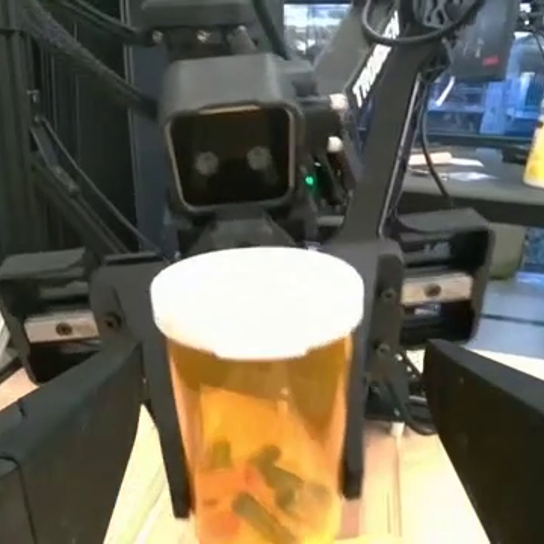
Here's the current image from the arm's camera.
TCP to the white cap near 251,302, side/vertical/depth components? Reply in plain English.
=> 0.9 cm left, 1.4 cm up and 0.4 cm back, relative to the hand.
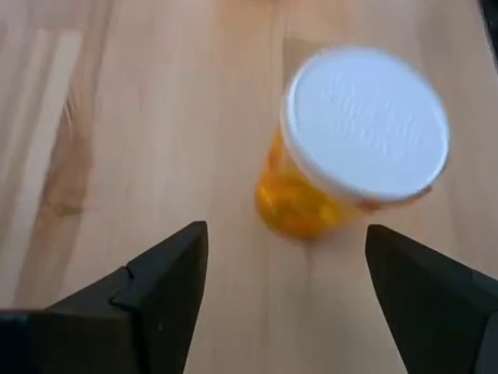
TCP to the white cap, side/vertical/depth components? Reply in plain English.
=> 1.9 cm right, 3.8 cm up and 0.3 cm forward, relative to the hand.
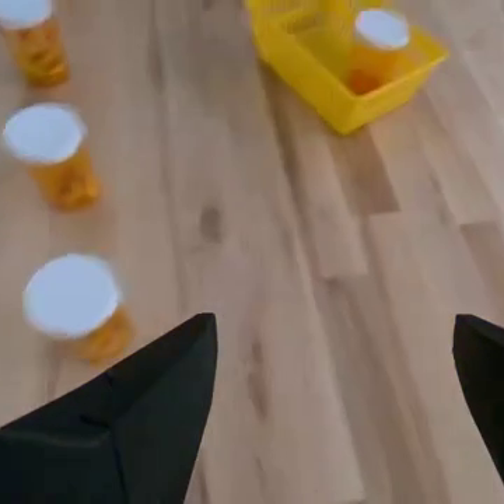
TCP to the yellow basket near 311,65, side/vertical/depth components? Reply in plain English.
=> 0.2 cm left, 7.0 cm up and 31.8 cm forward, relative to the hand.
